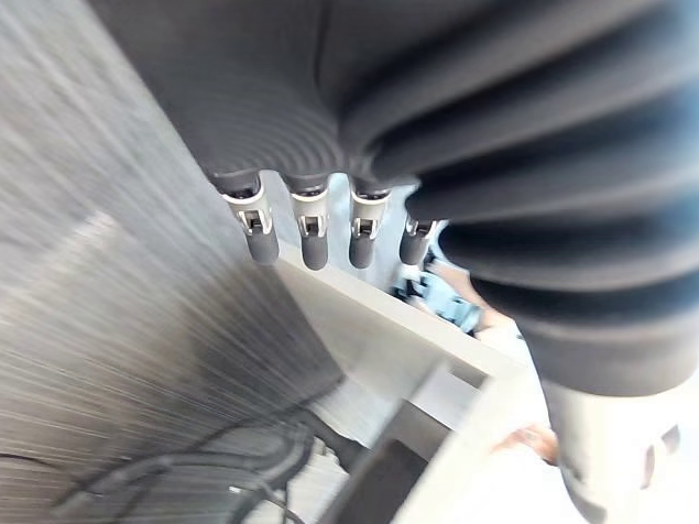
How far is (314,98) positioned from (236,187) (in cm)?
8.8

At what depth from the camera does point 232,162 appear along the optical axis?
113 mm

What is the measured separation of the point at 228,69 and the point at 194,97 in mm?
18

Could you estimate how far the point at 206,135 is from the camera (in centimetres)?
10.5

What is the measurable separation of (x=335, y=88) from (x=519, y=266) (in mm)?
79

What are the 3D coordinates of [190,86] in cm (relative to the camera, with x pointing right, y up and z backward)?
(-3.7, 4.1, -8.2)

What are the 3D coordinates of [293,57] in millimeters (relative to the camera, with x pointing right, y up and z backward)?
(-11, 40, -68)

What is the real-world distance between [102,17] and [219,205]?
74.1cm

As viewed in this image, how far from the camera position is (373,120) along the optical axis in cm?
9.0

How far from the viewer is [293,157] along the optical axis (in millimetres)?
111

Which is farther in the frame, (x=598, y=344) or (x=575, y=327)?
(x=598, y=344)

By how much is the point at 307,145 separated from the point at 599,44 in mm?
76

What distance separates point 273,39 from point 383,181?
4.0 cm

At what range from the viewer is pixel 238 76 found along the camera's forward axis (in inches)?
3.04

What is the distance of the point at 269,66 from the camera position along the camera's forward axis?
71 millimetres

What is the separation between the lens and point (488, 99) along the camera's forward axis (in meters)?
0.075

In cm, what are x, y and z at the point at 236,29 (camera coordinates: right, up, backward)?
(-2.1, 4.4, -6.5)

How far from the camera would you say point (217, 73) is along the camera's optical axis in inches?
3.01

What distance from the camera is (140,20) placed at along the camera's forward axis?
66mm

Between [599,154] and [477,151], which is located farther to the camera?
[599,154]

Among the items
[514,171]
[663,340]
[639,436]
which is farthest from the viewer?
[639,436]

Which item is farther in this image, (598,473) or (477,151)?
(598,473)

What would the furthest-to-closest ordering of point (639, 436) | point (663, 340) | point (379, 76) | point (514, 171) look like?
point (639, 436) > point (514, 171) > point (663, 340) > point (379, 76)
